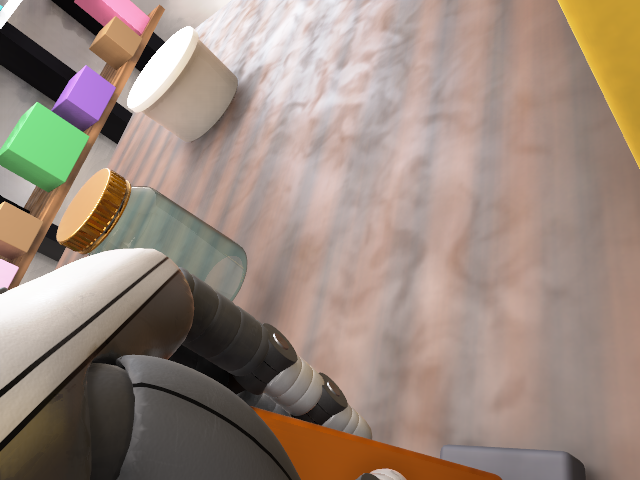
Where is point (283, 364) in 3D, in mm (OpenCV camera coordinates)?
(-11, 37, 156)

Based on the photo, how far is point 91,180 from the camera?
0.35m

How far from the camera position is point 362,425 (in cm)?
17.0

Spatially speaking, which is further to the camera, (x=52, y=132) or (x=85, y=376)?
(x=52, y=132)

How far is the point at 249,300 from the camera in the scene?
374 mm

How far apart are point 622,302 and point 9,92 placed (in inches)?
97.35

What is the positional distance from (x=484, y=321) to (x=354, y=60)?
288 millimetres

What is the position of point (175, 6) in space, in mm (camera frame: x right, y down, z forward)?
(-757, -1223, 2722)

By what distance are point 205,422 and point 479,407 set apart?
0.17 meters

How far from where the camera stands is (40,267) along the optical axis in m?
2.10

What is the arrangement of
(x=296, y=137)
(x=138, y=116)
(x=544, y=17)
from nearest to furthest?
(x=544, y=17) < (x=296, y=137) < (x=138, y=116)

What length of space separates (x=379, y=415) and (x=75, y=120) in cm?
202.4

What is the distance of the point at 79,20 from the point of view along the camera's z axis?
2431mm

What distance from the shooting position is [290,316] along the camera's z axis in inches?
13.21

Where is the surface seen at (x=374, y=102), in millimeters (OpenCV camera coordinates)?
(42, -105, 396)

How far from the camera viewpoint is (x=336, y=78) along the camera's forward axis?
455 mm

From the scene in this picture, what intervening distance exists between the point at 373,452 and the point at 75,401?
0.11 m

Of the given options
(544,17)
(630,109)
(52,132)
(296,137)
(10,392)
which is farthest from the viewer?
(52,132)

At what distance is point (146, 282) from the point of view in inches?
4.38

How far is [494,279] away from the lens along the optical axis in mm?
249

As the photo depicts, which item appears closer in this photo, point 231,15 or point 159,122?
point 159,122

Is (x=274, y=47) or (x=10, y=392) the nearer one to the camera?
(x=10, y=392)

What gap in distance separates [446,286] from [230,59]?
511mm
